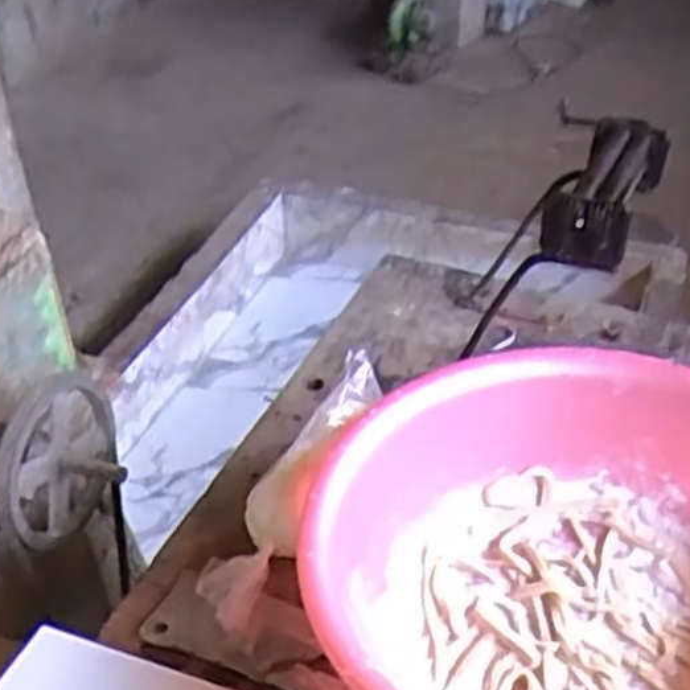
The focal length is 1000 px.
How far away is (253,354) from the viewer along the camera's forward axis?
242.4 centimetres

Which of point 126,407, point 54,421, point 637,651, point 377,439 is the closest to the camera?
point 637,651

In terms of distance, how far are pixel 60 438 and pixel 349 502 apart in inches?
18.93

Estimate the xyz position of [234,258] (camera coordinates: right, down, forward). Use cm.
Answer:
(-26.9, -21.0, 252.9)

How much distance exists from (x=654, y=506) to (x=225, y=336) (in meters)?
1.80

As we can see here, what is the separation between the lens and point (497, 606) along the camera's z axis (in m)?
0.78

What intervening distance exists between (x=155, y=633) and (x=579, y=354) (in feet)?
1.41

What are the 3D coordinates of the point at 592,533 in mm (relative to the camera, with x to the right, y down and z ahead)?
(216, 164, 844)

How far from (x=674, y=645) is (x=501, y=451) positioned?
0.23m

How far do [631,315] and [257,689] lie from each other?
603 mm

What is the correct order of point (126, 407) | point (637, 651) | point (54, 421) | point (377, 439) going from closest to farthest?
point (637, 651) < point (377, 439) < point (54, 421) < point (126, 407)

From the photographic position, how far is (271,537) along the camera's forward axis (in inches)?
31.92

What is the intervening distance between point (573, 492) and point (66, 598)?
0.65 metres

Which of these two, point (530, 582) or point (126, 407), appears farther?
point (126, 407)

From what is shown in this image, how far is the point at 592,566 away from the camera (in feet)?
2.63

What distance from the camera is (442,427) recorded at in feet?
2.81

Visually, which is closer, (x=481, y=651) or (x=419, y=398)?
(x=481, y=651)

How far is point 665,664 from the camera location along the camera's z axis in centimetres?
73.1

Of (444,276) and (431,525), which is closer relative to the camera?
(431,525)

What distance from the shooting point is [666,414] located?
85.2 cm

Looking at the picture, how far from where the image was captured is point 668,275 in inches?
90.39

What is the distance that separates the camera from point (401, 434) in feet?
2.76

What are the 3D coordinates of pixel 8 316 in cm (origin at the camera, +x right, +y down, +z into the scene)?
(-37.8, -2.9, 117.0)
